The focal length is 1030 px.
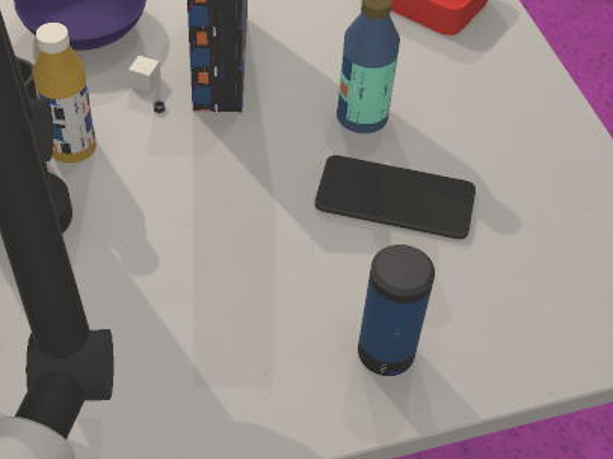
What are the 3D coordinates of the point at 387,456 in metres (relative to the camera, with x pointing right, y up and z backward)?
(0.071, -0.201, -0.911)

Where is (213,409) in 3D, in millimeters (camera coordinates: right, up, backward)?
(-82, -159, -907)

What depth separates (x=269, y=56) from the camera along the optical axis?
3.941 ft

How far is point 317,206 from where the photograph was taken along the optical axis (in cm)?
105.2

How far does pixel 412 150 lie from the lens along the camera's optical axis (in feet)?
3.666

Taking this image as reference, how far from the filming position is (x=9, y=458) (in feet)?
2.446

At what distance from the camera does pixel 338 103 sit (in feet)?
3.688

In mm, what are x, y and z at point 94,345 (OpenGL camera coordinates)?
(-170, -92, -818)

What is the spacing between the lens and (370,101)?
3.582 feet

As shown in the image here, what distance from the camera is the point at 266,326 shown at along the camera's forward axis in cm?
96.4

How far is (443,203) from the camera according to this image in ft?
3.480

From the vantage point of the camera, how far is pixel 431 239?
1.041m
